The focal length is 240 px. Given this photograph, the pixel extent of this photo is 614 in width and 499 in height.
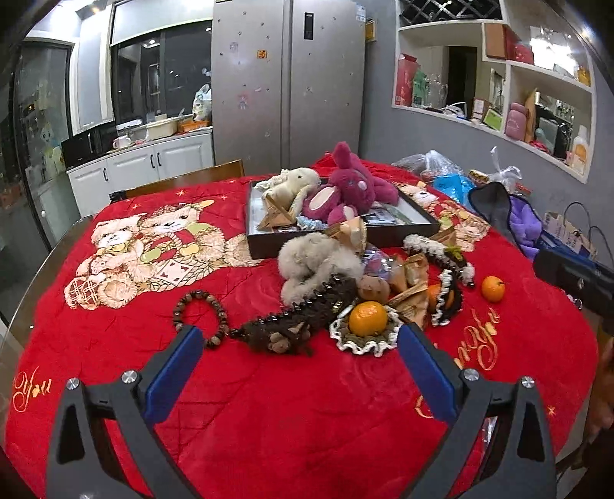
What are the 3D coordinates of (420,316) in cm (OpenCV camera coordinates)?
(12.5, 6.3, 22.0)

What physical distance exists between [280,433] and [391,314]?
0.507ft

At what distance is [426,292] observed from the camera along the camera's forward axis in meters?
0.22

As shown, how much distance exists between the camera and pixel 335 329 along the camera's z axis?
215 mm

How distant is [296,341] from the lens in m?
0.20

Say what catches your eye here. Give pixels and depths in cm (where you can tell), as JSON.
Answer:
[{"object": "red blanket", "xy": [269, 403], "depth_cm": 16.4}, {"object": "dark beaded string", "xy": [307, 307]}, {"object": "crocheted coaster", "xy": [365, 342], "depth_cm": 20.0}, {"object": "fluffy grey plush", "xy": [315, 261], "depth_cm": 24.7}, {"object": "bead bracelet", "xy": [200, 311]}, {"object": "dark tray", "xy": [268, 245], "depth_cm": 30.4}]

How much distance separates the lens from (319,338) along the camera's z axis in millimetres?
216

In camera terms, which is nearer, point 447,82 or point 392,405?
point 392,405

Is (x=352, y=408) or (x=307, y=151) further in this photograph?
(x=307, y=151)

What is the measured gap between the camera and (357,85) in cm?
109.9

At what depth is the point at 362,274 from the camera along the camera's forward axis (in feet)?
0.82

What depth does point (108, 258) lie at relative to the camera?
0.29 m

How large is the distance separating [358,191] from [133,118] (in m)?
2.21

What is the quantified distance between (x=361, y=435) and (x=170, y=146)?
5.915ft

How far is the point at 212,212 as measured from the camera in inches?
16.66

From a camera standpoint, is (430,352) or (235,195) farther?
(235,195)

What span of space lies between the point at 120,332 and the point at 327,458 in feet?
0.80

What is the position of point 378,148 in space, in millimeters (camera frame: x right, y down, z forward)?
(460, -641, 1239)
